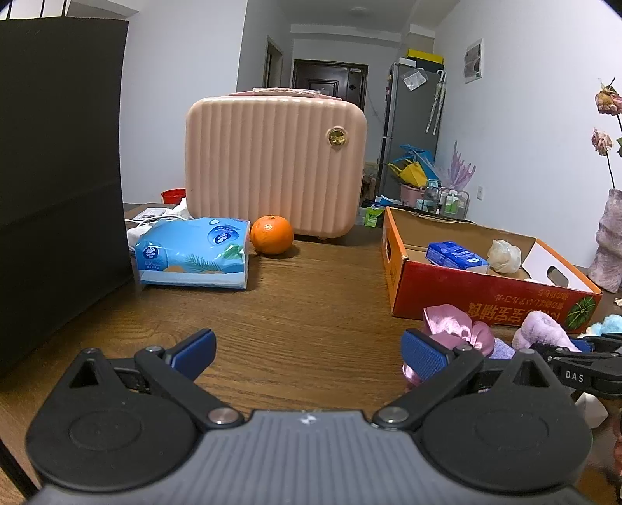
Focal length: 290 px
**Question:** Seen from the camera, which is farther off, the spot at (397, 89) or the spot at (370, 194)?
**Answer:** The spot at (370, 194) is farther.

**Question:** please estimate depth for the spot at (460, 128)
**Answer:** Its depth is about 2.07 m.

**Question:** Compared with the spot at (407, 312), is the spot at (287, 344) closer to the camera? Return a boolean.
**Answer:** true

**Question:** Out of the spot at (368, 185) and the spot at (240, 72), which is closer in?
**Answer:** the spot at (240, 72)

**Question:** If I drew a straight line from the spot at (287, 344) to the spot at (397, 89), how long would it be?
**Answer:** Straight line: 3.04 m.

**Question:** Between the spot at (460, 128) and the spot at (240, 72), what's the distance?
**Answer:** Somewhere around 2.06 m.

